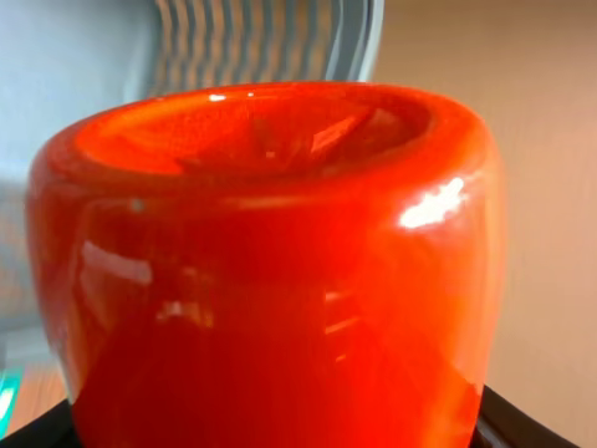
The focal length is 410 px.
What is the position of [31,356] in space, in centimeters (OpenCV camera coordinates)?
(-31.3, 15.6, 46.0)

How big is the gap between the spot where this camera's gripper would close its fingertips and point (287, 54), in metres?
0.322

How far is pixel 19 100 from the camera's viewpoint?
1.138ft

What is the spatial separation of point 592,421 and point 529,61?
44.9 centimetres

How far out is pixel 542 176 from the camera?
520mm

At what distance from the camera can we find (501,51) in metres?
0.563

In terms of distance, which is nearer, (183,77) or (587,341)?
(183,77)

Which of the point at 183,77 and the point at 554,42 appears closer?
the point at 183,77

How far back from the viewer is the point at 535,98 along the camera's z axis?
0.537m

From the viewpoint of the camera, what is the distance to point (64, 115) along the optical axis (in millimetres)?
382

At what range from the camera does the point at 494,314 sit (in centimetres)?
51.9

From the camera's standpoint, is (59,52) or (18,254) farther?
(18,254)

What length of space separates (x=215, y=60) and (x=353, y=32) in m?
0.141

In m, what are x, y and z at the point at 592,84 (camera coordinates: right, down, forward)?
(0.368, -0.175, 0.510)

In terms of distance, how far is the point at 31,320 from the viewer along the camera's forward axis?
449mm

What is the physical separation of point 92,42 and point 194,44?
0.320 feet

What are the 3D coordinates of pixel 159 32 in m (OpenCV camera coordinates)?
(-0.147, -0.202, 0.422)

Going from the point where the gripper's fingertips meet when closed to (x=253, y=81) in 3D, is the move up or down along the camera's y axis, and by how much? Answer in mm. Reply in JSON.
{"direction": "up", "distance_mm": 168}

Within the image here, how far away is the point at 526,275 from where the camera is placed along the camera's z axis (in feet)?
1.676

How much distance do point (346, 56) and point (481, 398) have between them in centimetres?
31.7

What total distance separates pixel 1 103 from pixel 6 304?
0.708 feet

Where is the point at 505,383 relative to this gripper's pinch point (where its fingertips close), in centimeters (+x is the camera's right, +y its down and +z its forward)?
(26.0, 16.4, 40.7)

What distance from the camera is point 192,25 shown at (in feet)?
1.325

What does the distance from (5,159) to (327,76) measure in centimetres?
30.0

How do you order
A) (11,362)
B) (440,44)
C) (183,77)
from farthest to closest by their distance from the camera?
(440,44) > (11,362) > (183,77)

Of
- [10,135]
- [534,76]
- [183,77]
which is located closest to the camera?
[10,135]

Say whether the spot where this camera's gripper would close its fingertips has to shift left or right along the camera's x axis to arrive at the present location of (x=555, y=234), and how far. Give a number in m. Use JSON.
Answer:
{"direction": "right", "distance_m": 0.321}
